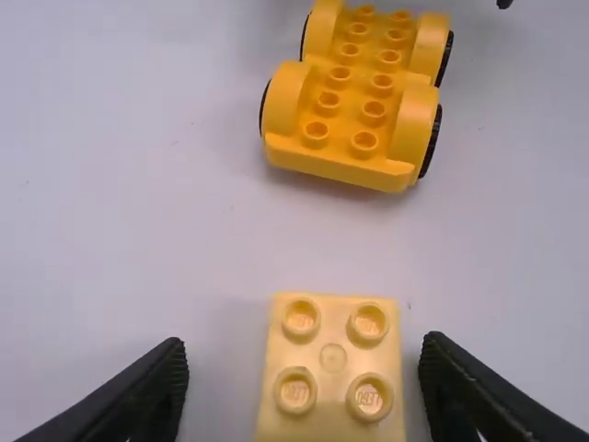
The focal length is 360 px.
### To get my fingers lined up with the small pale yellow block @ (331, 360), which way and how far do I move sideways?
0.6 cm right.

